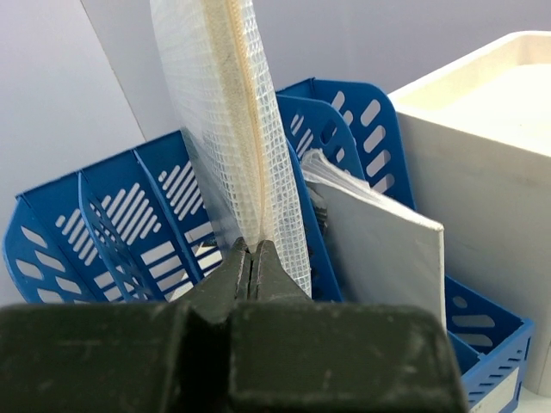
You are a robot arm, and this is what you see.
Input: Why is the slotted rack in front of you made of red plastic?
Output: The slotted rack is actually blue, not red.
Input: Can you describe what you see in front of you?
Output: My dark gripper is at the bottom of the view, with a whitish mesh pouch with a yellowish zipper edge rising just beyond its tips. Behind it is a blue plastic rack with slotted dividers, holding a white item that looks like a book or folder. A white container stands on the right, against a pale grey background.
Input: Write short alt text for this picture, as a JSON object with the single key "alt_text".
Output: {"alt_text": "A dark robot gripper in front of a white mesh pouch and a slotted blue plastic file rack"}
Input: Could you estimate how far the white folder near [379, 249] is from the camera?
Output: 23.7 cm.
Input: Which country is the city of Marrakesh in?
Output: Morocco
